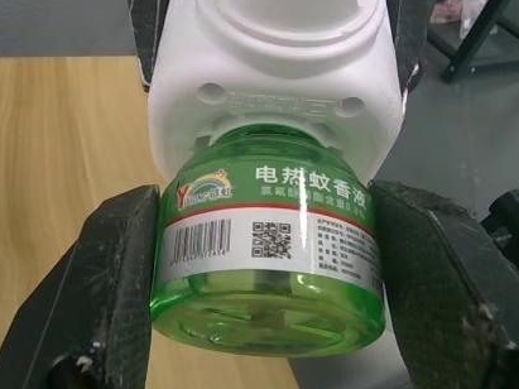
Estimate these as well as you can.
Measured across, the green bottle at 268,259 comes to 0.036 metres.
